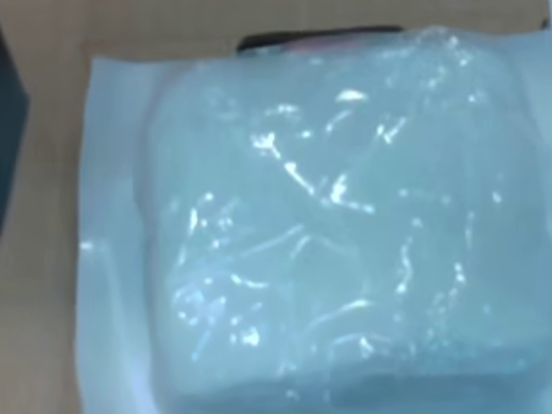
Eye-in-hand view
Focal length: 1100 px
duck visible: No.
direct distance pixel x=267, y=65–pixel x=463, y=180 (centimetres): 3.0
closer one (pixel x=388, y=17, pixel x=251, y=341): pixel x=251, y=341
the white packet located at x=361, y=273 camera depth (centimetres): 13.2
